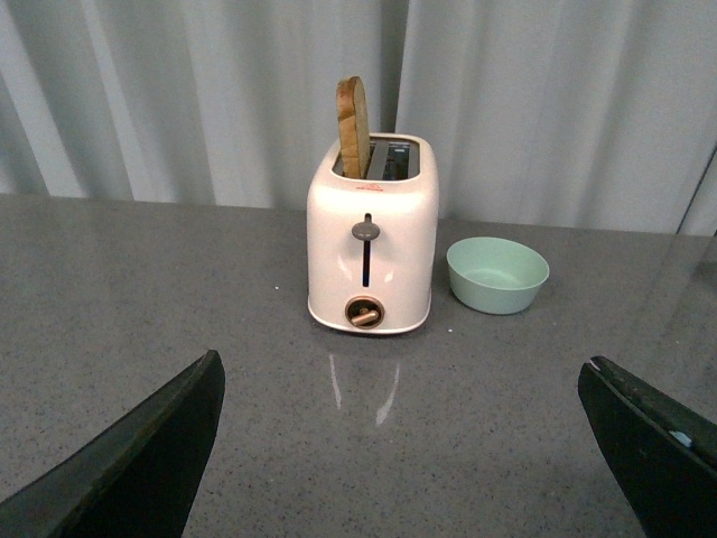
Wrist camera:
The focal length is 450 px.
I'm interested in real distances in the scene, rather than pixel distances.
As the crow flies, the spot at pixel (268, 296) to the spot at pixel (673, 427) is 49.2 cm.
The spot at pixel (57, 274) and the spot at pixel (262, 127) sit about 35.2 cm from each other.
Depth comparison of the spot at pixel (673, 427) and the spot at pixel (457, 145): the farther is the spot at pixel (457, 145).
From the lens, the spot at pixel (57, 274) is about 58.0 cm away.
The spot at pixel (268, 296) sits 54.0 cm from the camera.
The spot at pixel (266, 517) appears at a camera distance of 30.9 cm.
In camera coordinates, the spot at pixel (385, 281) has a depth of 42.4 cm.
